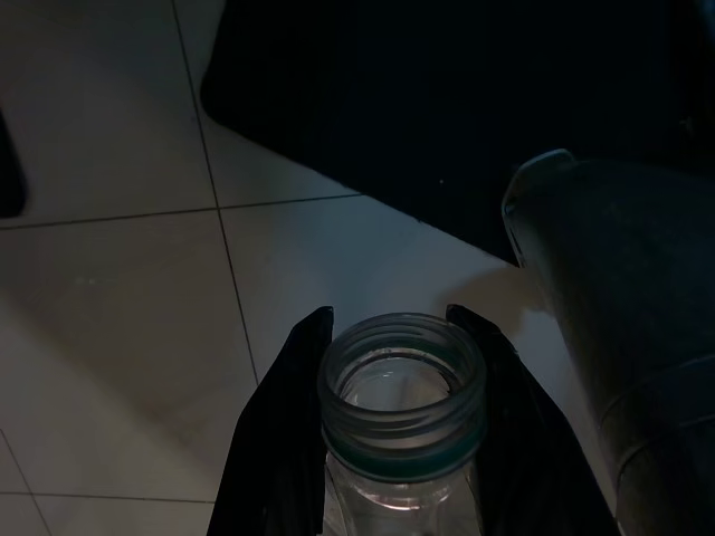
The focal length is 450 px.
Query: Distance of pixel column 199, row 89 from the lens? Use centimeters.
Result: 59.1 centimetres.
Query: What depth would a depth sensor at the camera report for pixel column 346, row 206? Use centimeters.
Result: 62.7 centimetres.
Query: Find the depth of pixel column 222, row 198. Use centimeters.
Result: 65.4 centimetres.
Query: Depth reading at pixel column 179, row 83? Use centimeters.
Result: 59.0 centimetres.
Query: At what distance from the camera does pixel column 205, row 76 appear? Use centimeters.
Result: 58.5 centimetres.
